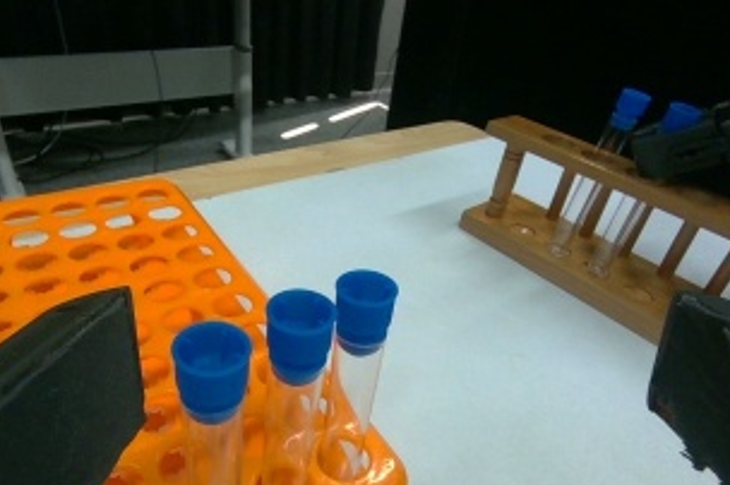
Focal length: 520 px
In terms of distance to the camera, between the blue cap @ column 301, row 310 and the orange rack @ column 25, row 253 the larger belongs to the orange rack.
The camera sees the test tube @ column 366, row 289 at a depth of 0.14 meters.
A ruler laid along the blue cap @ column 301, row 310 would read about 0.02 meters.
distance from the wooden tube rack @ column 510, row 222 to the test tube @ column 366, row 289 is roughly 0.28 meters
